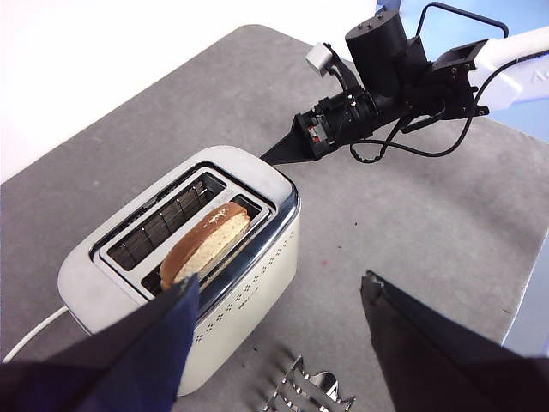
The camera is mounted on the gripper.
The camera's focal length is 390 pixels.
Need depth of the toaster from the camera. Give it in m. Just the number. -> 0.376
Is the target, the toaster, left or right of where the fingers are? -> left
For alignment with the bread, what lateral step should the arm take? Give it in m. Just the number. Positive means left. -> 0.069
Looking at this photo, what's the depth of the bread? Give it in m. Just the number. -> 0.351
